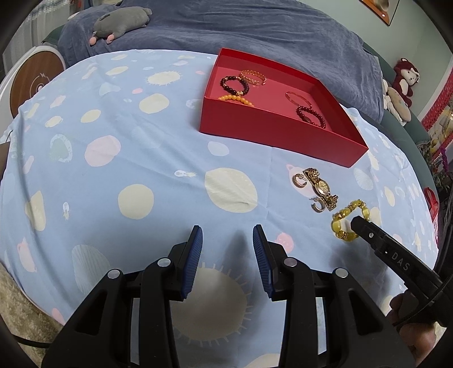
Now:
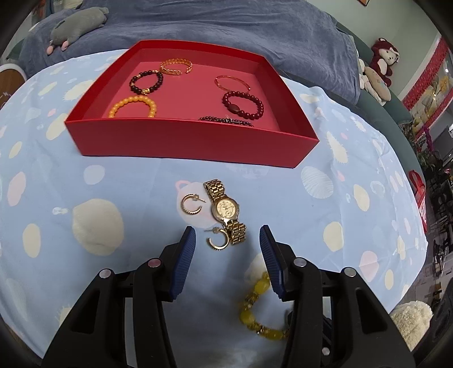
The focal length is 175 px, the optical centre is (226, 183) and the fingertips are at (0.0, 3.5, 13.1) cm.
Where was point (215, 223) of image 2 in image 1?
[315, 194]
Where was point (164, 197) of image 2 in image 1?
[280, 173]
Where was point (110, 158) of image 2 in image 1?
[225, 138]
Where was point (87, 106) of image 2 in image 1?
[210, 91]
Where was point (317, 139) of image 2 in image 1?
[367, 147]
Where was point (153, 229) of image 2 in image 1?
[279, 194]
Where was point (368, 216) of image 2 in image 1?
[395, 210]
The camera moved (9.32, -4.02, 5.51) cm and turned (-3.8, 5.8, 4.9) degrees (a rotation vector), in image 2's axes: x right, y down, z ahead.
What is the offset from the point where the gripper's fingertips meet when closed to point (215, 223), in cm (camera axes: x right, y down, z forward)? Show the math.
Same point in image 1: (315, 194)
Lens distortion: too large to triangulate
Estimated depth ≈ 14.0 cm
Right of the camera = (x − centre x) × depth / focal length = (215 − 226) × 14.0 / 175 = -0.9 cm
Down from the camera = (y − centre y) × depth / focal length = (223 − 183) × 14.0 / 175 = 3.2 cm
Offset = (right, down, depth) − fingertips = (-0.9, 3.2, 14.0) − (0.0, 3.5, 13.1) = (-0.9, -0.3, 0.9) cm
Between the fingers? maybe
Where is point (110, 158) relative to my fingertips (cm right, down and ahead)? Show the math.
Same point in image 1: (225, 138)
Lens distortion: too large to triangulate
Estimated depth ≈ 14.1 cm
Right of the camera ≈ -11.3 cm
Down from the camera ≈ -2.5 cm
Offset = (right, down, depth) − fingertips = (-11.3, -2.5, 14.1) − (0.0, 3.5, 13.1) = (-11.3, -6.0, 1.0) cm
Between the fingers? no
